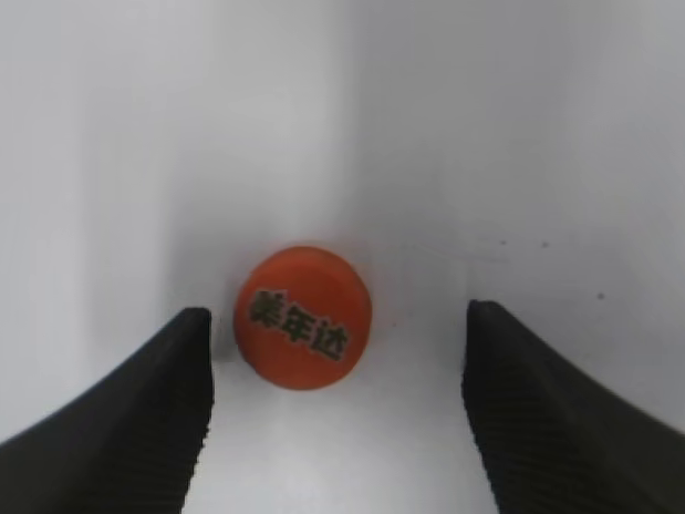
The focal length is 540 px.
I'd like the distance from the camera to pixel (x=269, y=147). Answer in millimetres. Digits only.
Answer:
116
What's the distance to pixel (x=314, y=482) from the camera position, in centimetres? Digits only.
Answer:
13.0
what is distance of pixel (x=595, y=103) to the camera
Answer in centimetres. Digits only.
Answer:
10.9
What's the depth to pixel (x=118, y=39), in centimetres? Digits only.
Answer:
11.5
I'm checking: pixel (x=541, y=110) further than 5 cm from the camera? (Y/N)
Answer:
Y.
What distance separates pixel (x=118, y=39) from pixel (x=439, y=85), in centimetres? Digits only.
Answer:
6.8
